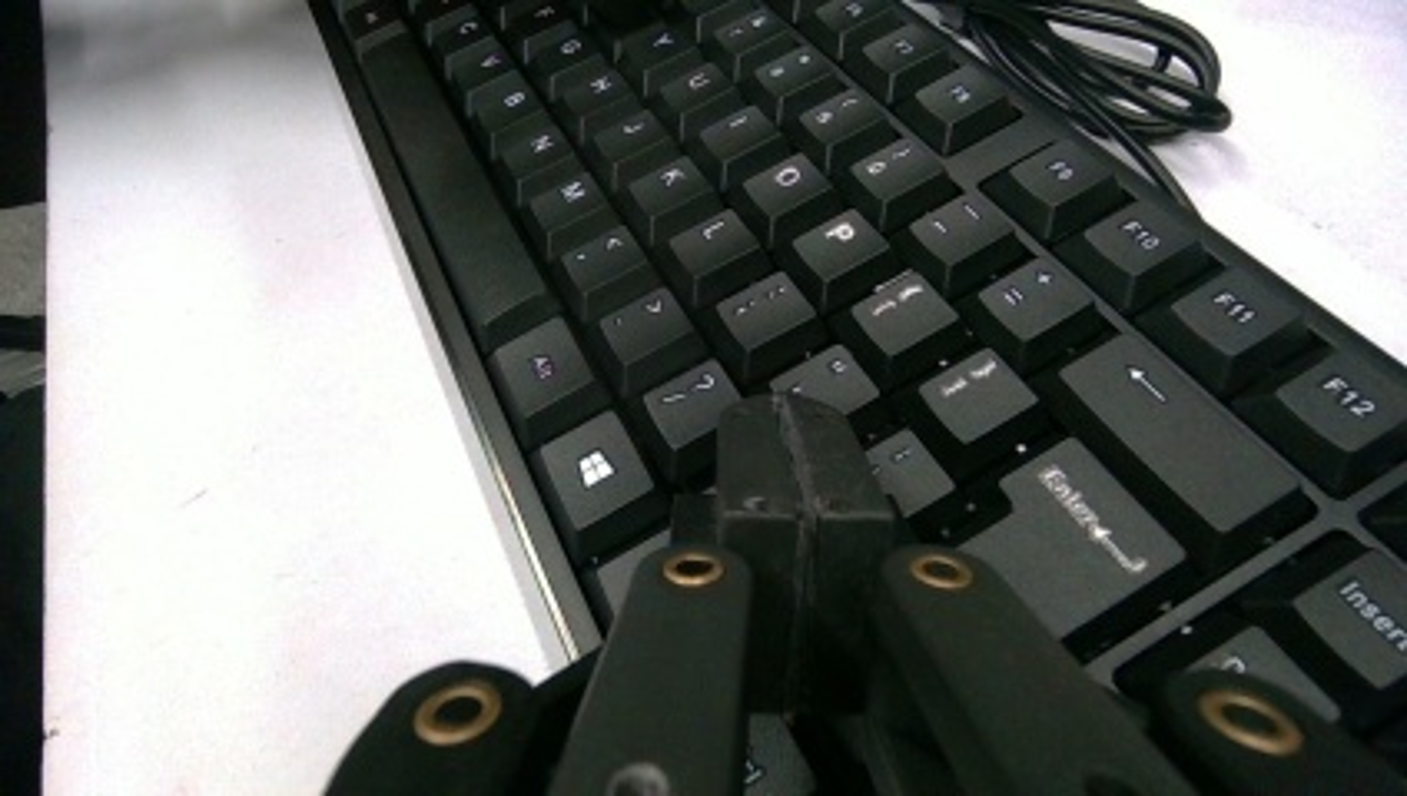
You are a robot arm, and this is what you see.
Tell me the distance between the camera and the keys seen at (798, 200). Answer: 13.8 centimeters or so.
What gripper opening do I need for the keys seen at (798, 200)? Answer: Best guess: 1.7 centimeters.
